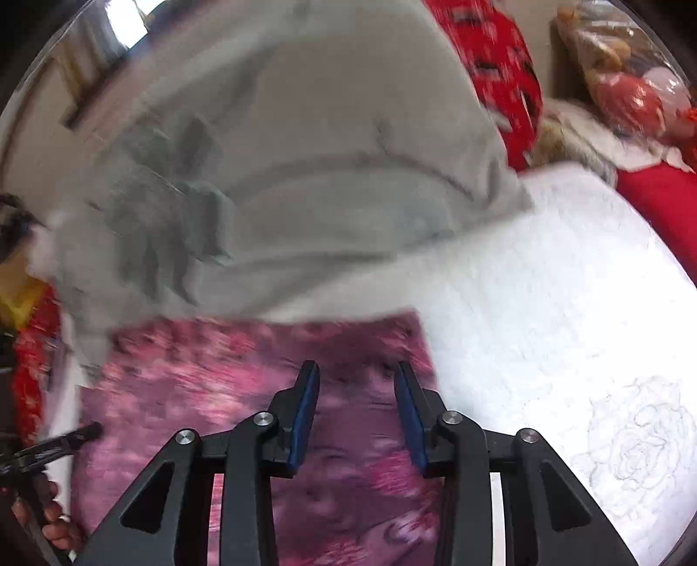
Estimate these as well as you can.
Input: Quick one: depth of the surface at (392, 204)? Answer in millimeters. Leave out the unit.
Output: 180
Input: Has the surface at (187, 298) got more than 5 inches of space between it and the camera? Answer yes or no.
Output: yes
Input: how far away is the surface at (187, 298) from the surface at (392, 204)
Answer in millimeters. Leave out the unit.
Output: 187
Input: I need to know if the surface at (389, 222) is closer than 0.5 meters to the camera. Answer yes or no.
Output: yes
